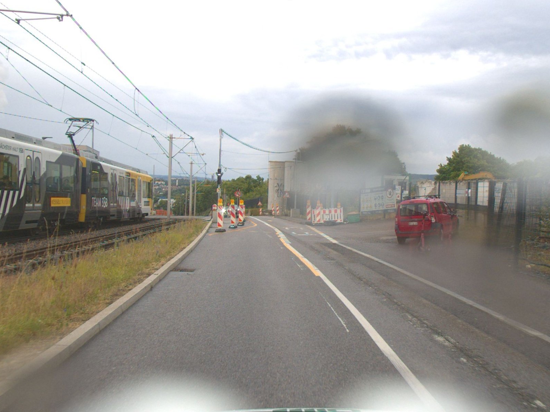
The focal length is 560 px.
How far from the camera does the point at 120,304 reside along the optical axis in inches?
310

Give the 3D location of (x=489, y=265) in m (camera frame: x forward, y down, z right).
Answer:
(14.19, 1.46, 5.52)

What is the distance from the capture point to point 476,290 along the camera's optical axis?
9.96 meters

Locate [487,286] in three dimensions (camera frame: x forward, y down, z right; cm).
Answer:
(1044, 146, 404)

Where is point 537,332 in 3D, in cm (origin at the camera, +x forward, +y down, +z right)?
(665, 146, 317)

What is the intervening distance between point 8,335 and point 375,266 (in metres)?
9.94

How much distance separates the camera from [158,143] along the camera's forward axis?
168 feet

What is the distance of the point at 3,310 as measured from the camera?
6.55 m

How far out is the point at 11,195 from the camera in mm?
19025

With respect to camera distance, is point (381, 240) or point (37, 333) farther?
point (381, 240)

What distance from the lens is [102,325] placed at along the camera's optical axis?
6.67m

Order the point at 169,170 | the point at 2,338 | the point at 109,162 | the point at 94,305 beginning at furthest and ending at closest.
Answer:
the point at 169,170 → the point at 109,162 → the point at 94,305 → the point at 2,338

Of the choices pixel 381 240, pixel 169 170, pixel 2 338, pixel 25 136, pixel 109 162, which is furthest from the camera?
pixel 169 170

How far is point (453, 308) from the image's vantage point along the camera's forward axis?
8370 mm

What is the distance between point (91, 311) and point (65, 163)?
1786cm

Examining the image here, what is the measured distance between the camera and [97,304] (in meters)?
7.91

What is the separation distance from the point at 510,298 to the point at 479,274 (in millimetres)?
2647

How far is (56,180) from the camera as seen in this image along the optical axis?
2541 centimetres

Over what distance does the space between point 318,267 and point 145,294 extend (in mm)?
5731

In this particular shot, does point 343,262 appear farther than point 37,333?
Yes

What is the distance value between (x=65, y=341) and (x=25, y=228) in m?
15.9

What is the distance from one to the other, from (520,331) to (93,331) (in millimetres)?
5178

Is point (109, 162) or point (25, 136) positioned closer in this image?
point (25, 136)
